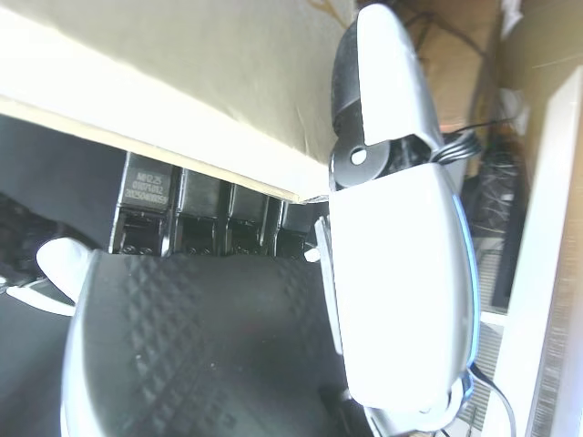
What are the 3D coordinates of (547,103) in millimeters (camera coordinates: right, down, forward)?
(603, -313, 645)

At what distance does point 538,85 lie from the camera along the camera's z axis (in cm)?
63.7

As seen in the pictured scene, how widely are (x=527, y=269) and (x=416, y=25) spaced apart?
59.8cm

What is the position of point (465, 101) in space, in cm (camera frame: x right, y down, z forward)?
(33.2, -25.8, 54.2)

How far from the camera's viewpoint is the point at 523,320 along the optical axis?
501 mm

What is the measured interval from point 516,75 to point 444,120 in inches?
12.61

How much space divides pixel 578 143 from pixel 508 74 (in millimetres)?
294

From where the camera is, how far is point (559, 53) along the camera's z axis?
55.5cm

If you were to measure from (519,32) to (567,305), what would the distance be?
57.0cm

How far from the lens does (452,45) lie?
0.59 m

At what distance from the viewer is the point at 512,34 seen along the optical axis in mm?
592

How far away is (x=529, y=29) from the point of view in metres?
0.56

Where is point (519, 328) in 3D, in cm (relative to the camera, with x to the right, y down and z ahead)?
(41.1, 16.9, 50.2)

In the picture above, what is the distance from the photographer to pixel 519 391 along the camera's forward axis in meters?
0.44

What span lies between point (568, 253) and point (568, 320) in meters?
0.11

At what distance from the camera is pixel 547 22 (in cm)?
53.0

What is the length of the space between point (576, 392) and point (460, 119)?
1.586 feet

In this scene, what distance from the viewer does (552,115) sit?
0.61m
